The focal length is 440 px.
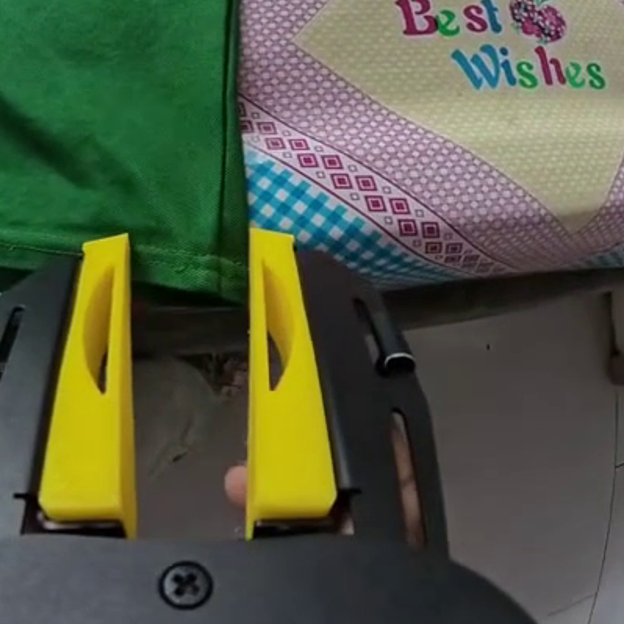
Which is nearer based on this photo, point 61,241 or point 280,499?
point 280,499

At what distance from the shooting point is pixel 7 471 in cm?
5.7

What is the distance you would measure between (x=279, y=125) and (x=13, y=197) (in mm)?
130

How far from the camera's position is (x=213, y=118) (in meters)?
0.174

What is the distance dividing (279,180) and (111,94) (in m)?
0.089

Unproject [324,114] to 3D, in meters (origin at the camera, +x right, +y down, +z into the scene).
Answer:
(0.008, -0.089, 0.189)

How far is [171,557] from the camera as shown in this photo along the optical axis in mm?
50

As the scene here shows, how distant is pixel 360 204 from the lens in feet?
0.600

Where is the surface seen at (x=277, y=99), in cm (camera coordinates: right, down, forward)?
(-1.3, -9.7, 18.8)

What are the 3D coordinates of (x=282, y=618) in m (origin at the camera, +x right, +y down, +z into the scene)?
(-0.002, 0.037, 0.048)

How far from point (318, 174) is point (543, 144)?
0.117m

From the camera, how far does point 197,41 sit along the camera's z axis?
17.5cm

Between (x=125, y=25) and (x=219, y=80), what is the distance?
0.062m

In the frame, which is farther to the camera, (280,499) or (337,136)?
(337,136)

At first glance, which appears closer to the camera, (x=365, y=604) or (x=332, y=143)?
(x=365, y=604)

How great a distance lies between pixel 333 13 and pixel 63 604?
0.236 metres

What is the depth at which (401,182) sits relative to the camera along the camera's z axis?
0.612ft

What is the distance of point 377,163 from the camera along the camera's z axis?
0.186 m

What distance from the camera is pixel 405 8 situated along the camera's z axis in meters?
0.191

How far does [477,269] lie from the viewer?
0.680 feet
